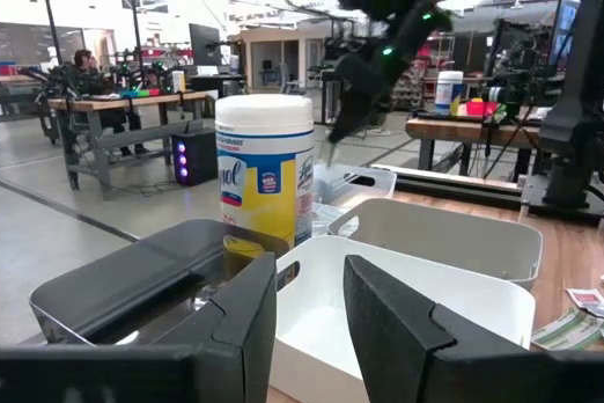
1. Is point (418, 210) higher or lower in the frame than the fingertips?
higher
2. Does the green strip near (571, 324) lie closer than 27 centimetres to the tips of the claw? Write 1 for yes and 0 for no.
0
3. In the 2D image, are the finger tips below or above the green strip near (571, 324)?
above
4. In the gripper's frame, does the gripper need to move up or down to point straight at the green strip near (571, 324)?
down
